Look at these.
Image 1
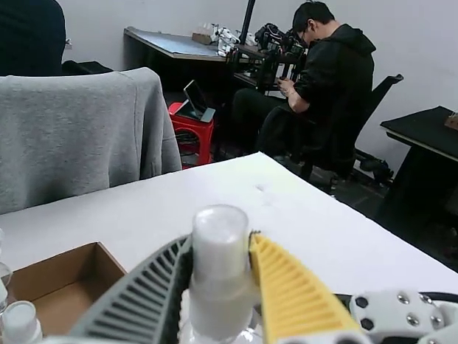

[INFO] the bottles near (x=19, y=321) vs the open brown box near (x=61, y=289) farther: open brown box
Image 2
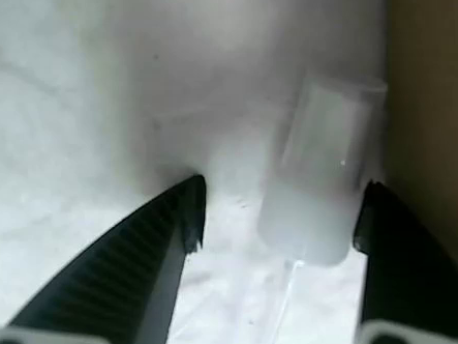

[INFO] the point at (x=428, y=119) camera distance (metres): 0.10
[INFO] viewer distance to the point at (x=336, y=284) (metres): 0.15
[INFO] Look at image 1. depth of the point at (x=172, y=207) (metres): 0.59
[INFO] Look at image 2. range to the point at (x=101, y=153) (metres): 0.12
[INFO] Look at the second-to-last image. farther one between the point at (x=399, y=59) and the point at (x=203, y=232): point at (x=399, y=59)
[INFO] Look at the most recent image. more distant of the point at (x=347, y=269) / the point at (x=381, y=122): point at (x=347, y=269)
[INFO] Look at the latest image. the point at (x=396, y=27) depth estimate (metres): 0.11
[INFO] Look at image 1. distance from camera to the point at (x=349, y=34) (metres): 1.53
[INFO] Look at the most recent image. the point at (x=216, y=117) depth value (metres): 0.12
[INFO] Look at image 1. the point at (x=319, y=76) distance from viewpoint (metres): 1.56
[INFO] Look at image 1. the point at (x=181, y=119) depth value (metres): 1.79
